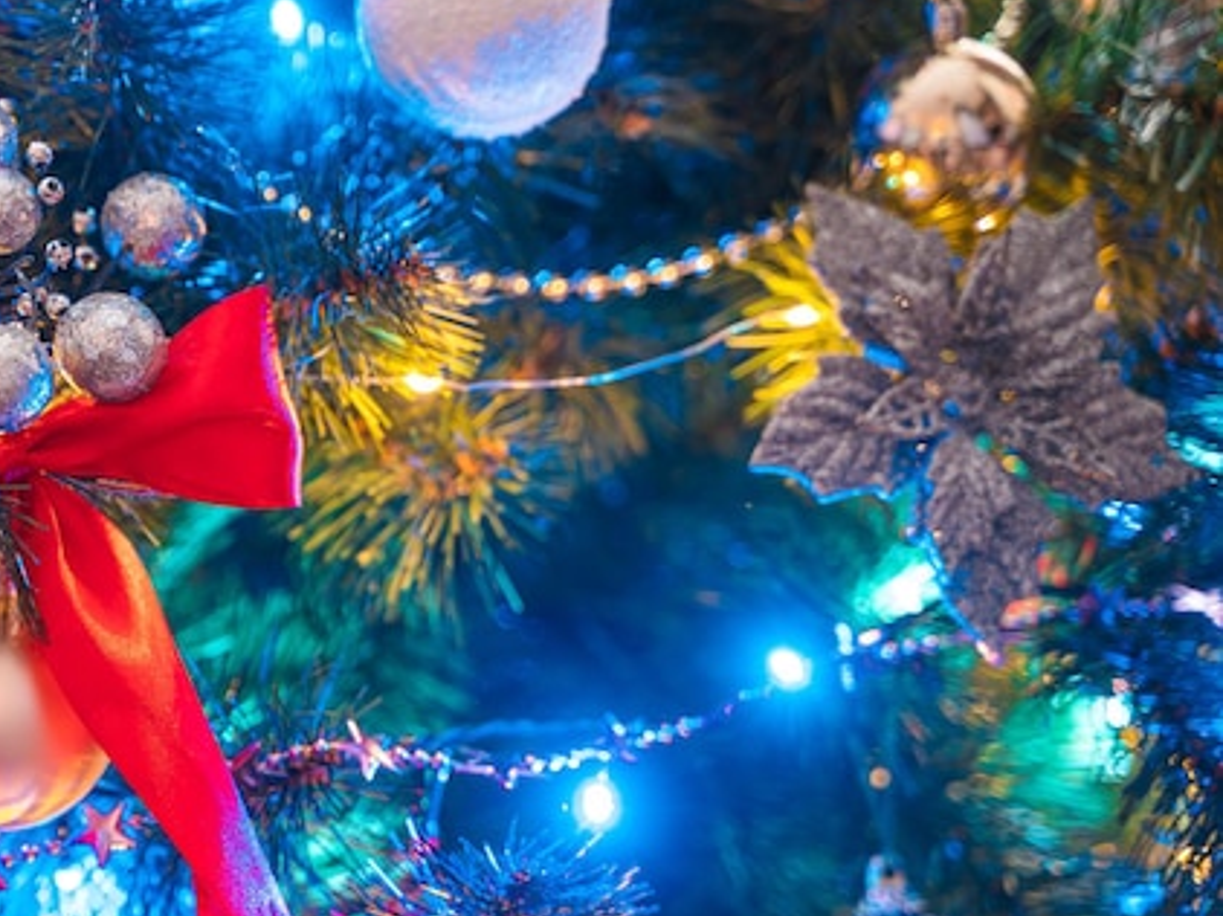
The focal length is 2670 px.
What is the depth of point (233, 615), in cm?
86.8
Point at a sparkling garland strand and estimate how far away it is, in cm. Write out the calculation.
Location: (621, 273)
Endpoints: (444, 282), (786, 236)
Apparent size = sqrt((786 - 444)**2 + (282 - 236)**2) = 345 px
Real size ~ 10.5 cm
Distance = focal length * real size / apparent size = 2670 * 10.5 / 345 = 81.3 cm
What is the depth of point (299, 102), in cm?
74.6
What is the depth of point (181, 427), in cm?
66.1
